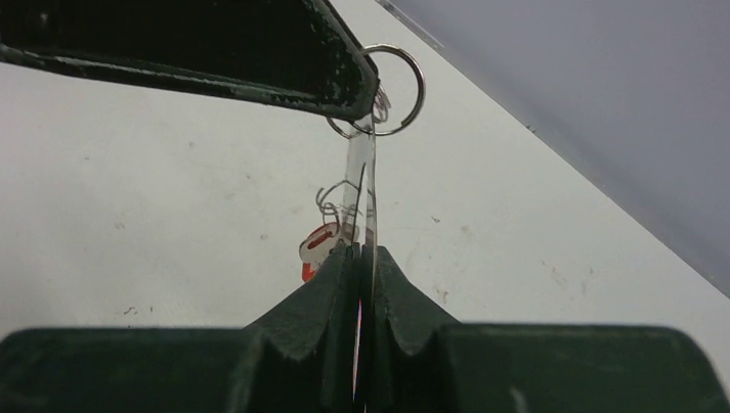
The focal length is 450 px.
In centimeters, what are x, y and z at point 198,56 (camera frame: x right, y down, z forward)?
(-3.7, -3.3, 9.8)

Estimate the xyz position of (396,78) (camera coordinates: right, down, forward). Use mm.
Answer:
(48, -193, 665)

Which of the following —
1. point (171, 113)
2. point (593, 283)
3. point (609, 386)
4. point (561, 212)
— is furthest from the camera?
point (561, 212)

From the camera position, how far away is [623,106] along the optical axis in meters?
0.62

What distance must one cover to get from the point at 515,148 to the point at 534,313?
0.27 m

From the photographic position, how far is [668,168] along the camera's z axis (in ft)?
2.01

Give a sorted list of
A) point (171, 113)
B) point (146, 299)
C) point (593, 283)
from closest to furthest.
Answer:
point (146, 299) < point (171, 113) < point (593, 283)

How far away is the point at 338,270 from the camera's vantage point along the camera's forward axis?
114 millimetres

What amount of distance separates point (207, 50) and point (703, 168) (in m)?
0.68

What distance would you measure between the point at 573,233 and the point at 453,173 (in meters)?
0.18

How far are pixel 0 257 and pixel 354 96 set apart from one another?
0.38 m

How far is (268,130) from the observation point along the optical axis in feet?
1.71

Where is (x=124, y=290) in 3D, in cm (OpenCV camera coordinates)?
(-19.6, 6.9, 36.3)

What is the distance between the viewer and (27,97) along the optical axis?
1.469 ft

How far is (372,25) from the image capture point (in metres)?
0.74

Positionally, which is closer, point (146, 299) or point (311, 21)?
point (311, 21)

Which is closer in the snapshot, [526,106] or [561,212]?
[561,212]

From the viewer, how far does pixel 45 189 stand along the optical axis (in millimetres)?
396

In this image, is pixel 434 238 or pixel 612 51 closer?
pixel 434 238

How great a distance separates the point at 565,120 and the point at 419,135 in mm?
259

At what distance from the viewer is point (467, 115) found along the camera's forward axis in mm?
667

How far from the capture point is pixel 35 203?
0.39m

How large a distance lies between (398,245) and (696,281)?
43.2 cm
